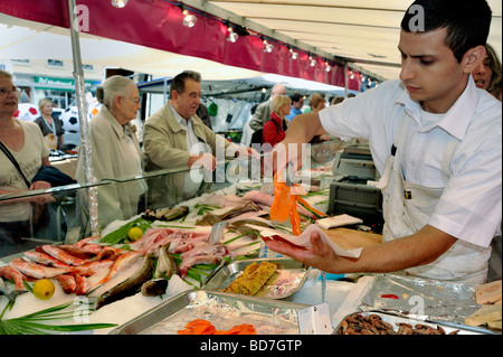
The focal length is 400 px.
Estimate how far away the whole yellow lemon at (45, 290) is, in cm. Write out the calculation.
Opposite edges: (32, 289), (55, 289)
Real size ~ 10.7 cm
Apparent size = 55 - 32 = 23 px
Distance from the camera = focal length * real size / apparent size = 400 * 10.7 / 23 = 186.1 cm
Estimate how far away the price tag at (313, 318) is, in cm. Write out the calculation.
Opposite edges: (297, 318), (330, 318)
Real size ~ 11.4 cm
Apparent size = 330 - 297 = 33 px
Distance from the camera = focal length * real size / apparent size = 400 * 11.4 / 33 = 138.2 cm
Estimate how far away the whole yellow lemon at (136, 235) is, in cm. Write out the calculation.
Opposite edges: (127, 234), (143, 234)
Real size ~ 10.4 cm
Apparent size = 143 - 127 = 16 px
Distance from the camera = focal length * real size / apparent size = 400 * 10.4 / 16 = 260.0 cm
